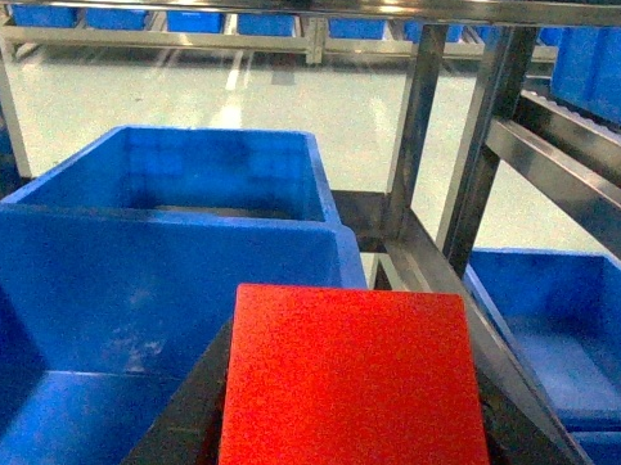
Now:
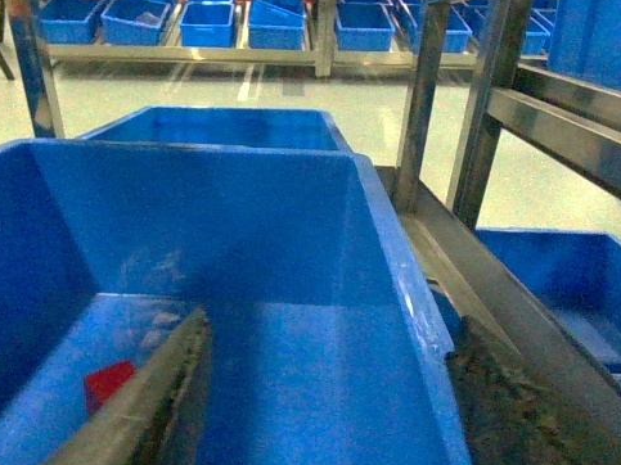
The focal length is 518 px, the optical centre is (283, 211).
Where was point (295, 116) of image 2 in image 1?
[278, 138]
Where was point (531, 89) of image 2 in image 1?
[532, 121]
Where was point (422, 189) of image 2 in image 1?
[413, 221]
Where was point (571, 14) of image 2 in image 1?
[579, 33]
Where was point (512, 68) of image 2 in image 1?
[514, 97]
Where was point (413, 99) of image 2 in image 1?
[406, 124]
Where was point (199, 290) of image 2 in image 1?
[166, 369]
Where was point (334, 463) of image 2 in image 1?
out of view
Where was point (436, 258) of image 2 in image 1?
hidden
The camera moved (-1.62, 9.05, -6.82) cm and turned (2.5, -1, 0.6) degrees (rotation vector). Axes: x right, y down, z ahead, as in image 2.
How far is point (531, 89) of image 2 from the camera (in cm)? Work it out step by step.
Same point in image 1: (532, 121)
Lens distortion: small
Corrected for the turn = (532, 121) rotated by (-2.5, 1, -0.6) degrees = (541, 141)
Parallax in y = 141 - 89 = 52 px
Pixels from centre = 141 - 211 = -70 px
Depth = (focal length * move down - pixels from centre * move ahead) / parallax = (518 * 9.05 - (-70) * (-6.82)) / 52 = (4687.9 - 477.4) / 52 = 4210.5 / 52 = 81.0 cm
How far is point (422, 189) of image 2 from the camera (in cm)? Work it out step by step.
Same point in image 1: (413, 221)
Lens distortion: small
Corrected for the turn = (413, 221) rotated by (-2.5, 1, -0.6) degrees = (423, 242)
Parallax in y = 242 - 189 = 53 px
Pixels from centre = 242 - 211 = 31 px
Depth = (focal length * move down - pixels from centre * move ahead) / parallax = (518 * 9.05 - 31 * (-6.82)) / 53 = (4687.9 - (-211.42)) / 53 = 4899.32 / 53 = 92.4 cm
